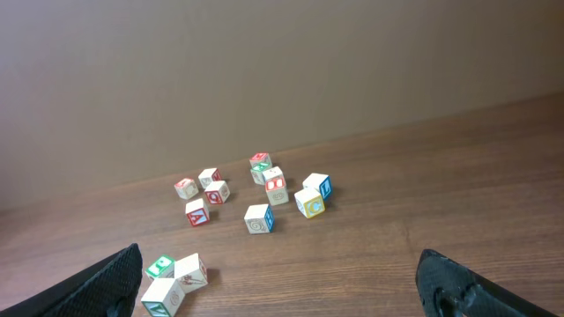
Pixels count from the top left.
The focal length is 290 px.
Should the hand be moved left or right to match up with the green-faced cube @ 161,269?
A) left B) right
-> A
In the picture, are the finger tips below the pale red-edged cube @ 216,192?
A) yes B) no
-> A
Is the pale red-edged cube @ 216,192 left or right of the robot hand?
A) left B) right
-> A
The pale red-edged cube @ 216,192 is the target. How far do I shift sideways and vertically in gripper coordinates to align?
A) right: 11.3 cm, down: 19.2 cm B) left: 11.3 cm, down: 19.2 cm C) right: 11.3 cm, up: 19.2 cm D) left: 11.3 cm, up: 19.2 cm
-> B
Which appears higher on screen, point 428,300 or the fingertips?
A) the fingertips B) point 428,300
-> A
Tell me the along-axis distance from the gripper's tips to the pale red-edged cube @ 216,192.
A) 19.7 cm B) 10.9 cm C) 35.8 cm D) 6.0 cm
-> C
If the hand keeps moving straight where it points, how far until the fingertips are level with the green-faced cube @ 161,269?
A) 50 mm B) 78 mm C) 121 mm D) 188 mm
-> D
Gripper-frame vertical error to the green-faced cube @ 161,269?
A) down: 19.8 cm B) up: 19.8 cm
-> A
